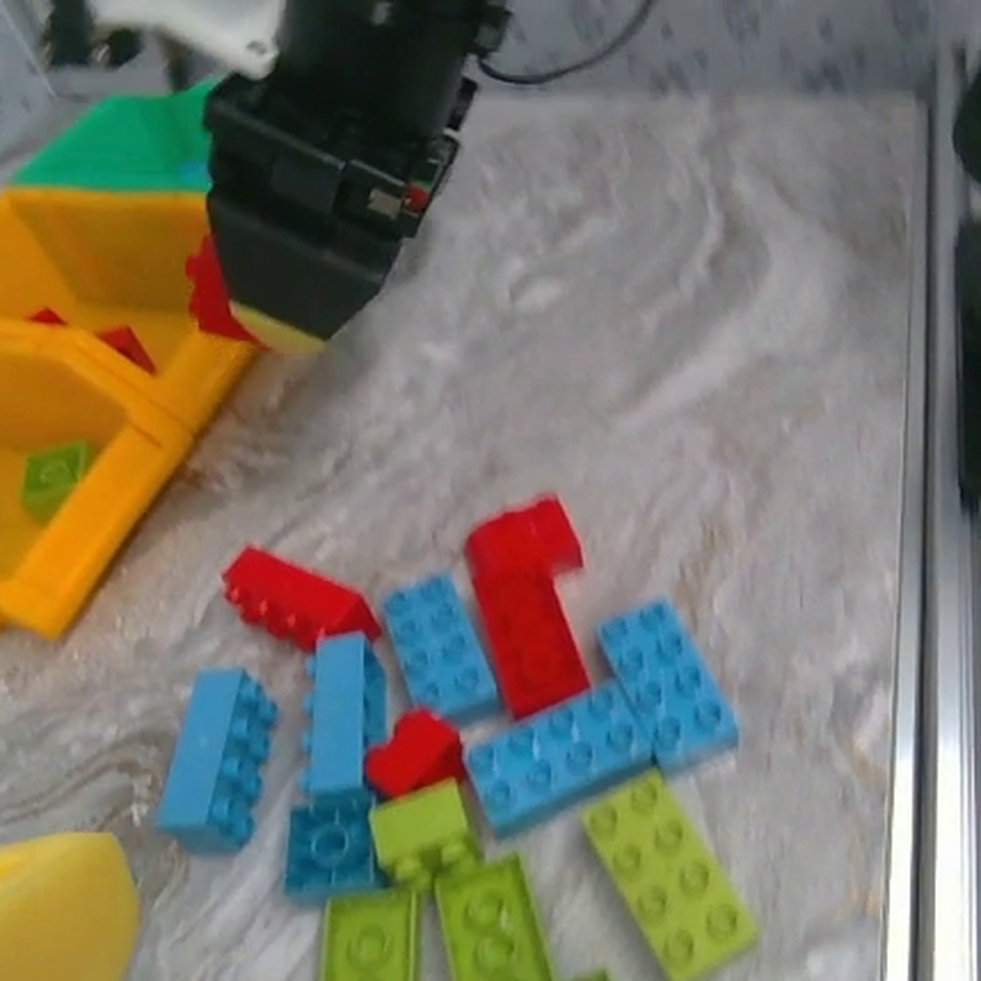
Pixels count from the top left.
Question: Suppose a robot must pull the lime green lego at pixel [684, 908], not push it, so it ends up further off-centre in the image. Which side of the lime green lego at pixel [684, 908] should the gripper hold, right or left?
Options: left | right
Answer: right

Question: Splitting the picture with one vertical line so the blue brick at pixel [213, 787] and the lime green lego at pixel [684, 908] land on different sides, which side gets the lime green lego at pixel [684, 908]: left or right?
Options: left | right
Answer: right

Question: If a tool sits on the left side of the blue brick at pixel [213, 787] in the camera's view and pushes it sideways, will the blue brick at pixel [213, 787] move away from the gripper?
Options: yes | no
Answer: no

